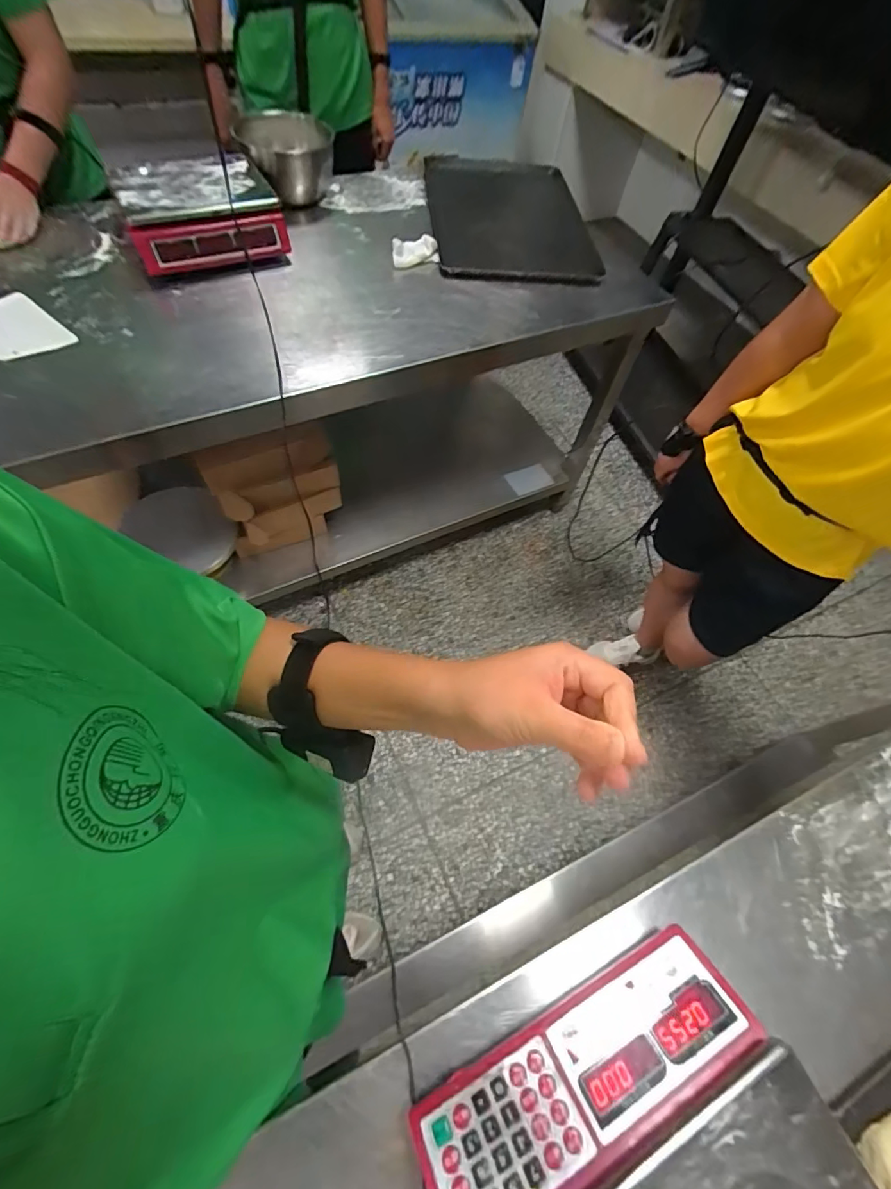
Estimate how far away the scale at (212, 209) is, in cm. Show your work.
Endpoints: (125, 226), (281, 204)
True size: about 34.6 cm
Size in pixels = sqrt((281 - 125)^2 + (226 - 204)^2) = 158 px
Focal length: about 480 px
Distance from the camera = focal length * true size / size in pixels = 480 * 34.6 / 158 = 105.1 cm
